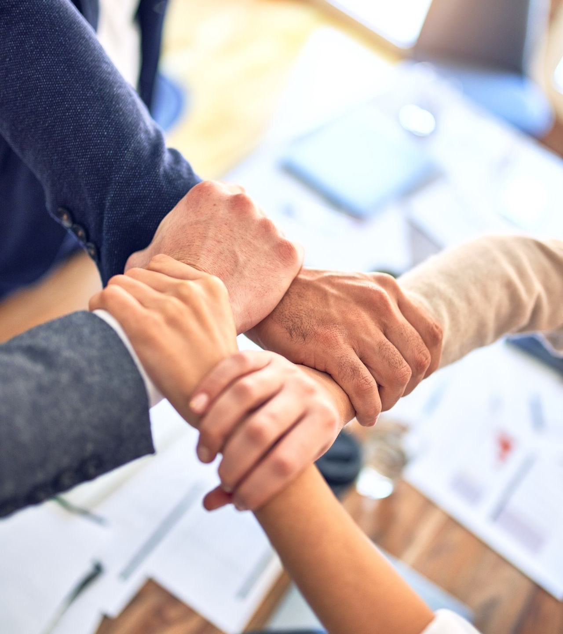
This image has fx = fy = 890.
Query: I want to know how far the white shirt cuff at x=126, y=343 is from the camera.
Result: 58.7 centimeters
